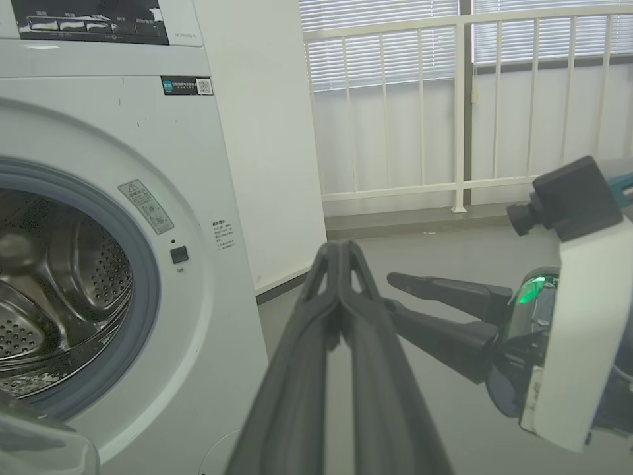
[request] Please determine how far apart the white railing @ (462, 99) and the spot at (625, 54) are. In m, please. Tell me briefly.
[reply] A string stretched from the white railing @ (462, 99) to the spot at (625, 54) would measure 0.804 m.
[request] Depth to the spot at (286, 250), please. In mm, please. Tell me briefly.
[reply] The camera is separated from the spot at (286, 250) by 1341 mm.
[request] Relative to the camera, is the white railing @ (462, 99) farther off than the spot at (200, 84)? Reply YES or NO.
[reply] YES
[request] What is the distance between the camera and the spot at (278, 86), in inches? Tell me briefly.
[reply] From the viewpoint of this photo, the spot at (278, 86) is 46.2 in away.
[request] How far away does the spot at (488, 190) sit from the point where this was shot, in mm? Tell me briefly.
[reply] The distance from the camera to the spot at (488, 190) is 1666 mm.
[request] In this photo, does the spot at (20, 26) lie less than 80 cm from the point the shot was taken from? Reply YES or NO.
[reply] YES
